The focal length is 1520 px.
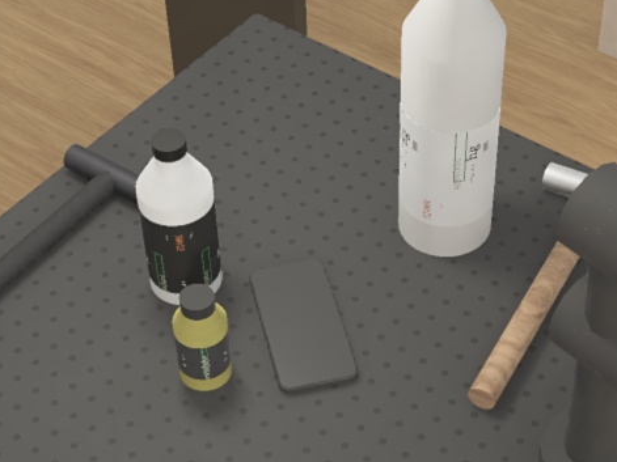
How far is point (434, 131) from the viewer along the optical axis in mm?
1323

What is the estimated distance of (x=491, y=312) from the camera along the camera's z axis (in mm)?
1381

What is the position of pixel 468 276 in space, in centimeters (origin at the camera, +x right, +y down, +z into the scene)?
(14.8, 4.2, 141.2)

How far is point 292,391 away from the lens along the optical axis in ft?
4.327

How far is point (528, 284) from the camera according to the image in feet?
4.604

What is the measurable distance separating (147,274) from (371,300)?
212 millimetres

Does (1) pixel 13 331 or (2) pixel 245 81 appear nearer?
(1) pixel 13 331

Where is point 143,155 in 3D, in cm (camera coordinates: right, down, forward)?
(-16.7, -7.7, 154.2)

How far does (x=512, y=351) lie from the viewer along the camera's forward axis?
1.317m

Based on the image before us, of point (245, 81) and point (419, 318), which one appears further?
point (245, 81)

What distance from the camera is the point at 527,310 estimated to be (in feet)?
4.420

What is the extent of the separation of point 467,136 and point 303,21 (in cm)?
140.0

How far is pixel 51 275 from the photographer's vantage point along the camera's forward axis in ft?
4.688

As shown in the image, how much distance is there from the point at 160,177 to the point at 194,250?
0.271ft

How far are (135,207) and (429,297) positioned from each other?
0.306 meters

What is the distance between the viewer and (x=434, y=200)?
1.382m

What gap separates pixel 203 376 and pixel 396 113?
40.3cm

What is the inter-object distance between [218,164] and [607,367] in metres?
0.550

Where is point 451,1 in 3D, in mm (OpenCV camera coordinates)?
(117, -187, 1250)

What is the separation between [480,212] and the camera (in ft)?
4.608
